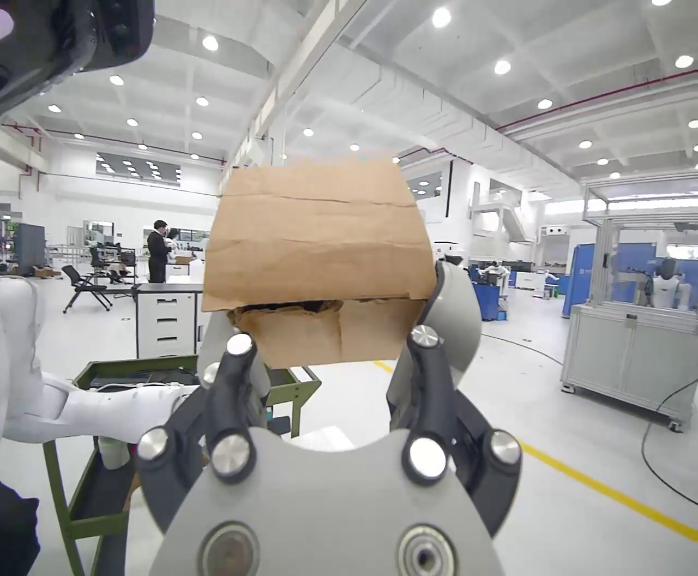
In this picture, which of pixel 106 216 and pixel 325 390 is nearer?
pixel 325 390

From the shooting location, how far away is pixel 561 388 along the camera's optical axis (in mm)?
2371

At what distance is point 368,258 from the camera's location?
0.299ft

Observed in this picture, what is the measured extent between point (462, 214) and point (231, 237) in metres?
8.24

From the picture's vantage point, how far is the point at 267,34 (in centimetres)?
337.8

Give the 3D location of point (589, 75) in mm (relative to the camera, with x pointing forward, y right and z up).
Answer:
(3418, 3890, 3106)

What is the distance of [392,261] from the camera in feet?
0.30

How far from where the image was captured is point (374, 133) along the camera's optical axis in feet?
19.13

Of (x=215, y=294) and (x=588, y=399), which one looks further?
(x=588, y=399)

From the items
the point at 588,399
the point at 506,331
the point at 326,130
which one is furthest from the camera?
the point at 326,130

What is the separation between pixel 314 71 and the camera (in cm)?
388.2

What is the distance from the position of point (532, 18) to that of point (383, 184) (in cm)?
479.8

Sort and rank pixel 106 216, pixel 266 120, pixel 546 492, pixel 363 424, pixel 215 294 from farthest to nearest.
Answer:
1. pixel 106 216
2. pixel 266 120
3. pixel 363 424
4. pixel 546 492
5. pixel 215 294

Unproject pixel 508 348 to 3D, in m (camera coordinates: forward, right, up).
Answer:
(3.421, 2.369, -0.932)

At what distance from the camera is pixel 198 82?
4.84 metres

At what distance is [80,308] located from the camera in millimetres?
4789

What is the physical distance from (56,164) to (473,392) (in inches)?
419.75

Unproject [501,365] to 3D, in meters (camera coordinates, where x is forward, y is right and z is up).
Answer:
(2.910, 1.931, -0.988)

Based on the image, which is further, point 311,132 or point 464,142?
point 311,132

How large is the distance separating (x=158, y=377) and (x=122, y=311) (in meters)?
4.98

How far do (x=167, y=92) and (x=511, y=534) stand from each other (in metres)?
7.76

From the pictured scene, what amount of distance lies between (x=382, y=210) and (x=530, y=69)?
219.81 inches

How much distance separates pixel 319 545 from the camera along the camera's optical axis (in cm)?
4.5
